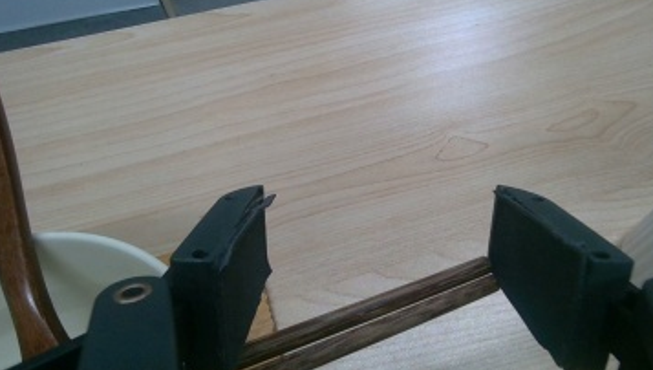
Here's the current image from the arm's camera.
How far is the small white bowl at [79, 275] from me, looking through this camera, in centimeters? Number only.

12.1

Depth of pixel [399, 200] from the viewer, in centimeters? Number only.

19.9

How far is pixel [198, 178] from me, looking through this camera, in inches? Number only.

8.4

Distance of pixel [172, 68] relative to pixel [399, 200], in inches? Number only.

7.0

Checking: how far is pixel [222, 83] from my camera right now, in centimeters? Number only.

25.8

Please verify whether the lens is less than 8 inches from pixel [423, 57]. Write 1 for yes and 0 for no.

0

